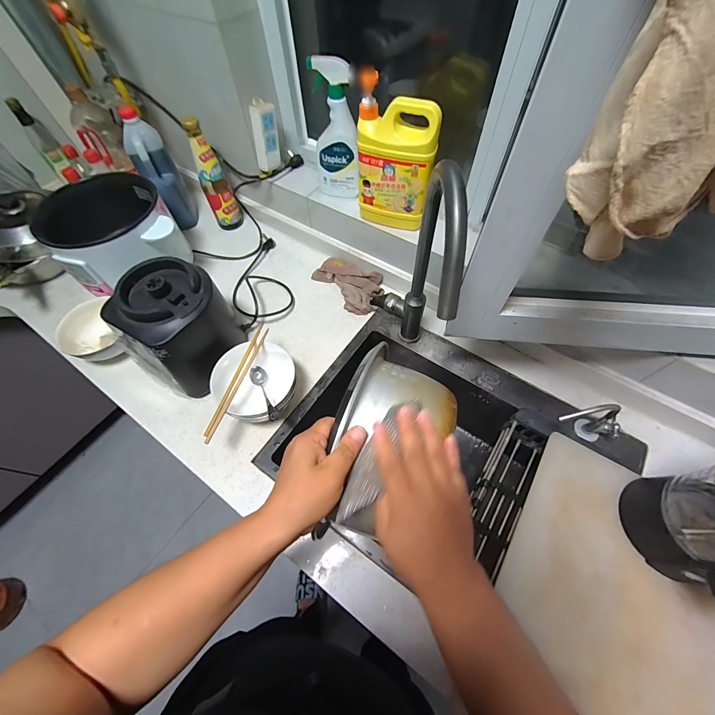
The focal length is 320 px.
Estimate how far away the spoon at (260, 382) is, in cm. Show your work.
Edge pixels: (253, 366), (277, 418)
Real size across the line of sight ≈ 10.2 cm
Apparent size = sqrt((277 - 253)^2 + (418 - 366)^2) = 57 px
Depth = focal length * real size / apparent size = 320 * 10.2 / 57 = 57.3 cm
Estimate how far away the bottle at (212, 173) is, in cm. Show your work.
Edge pixels: (185, 116), (235, 228)
Real size across the line of sight ≈ 31.3 cm
Apparent size = sqrt((235 - 185)^2 + (228 - 116)^2) = 123 px
Depth = focal length * real size / apparent size = 320 * 31.3 / 123 = 81.4 cm
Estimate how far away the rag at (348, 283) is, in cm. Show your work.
Edge pixels: (313, 272), (374, 296)
Real size across the line of sight ≈ 16.0 cm
Apparent size = sqrt((374 - 313)^2 + (296 - 272)^2) = 66 px
Depth = focal length * real size / apparent size = 320 * 16.0 / 66 = 77.6 cm
